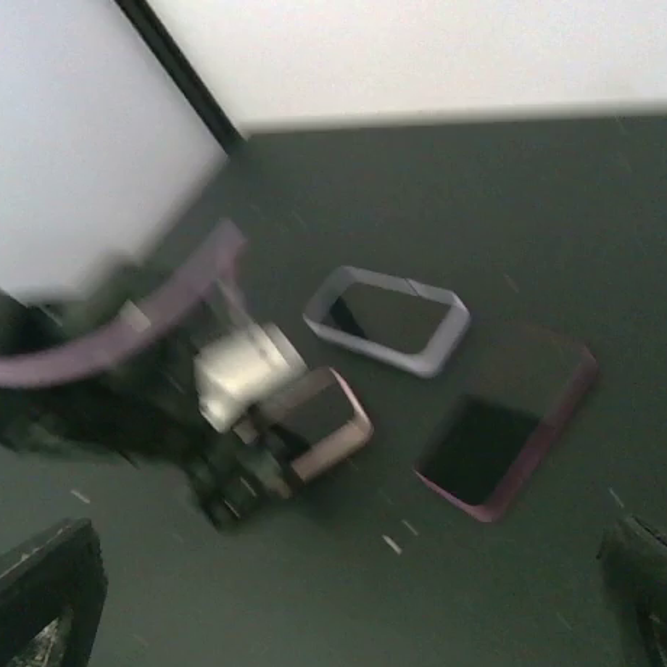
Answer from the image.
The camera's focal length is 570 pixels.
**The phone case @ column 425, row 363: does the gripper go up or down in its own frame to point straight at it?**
Shift down.

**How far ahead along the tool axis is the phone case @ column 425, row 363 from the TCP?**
Around 0.355 metres to go.

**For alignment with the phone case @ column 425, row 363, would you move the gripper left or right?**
Should be right.

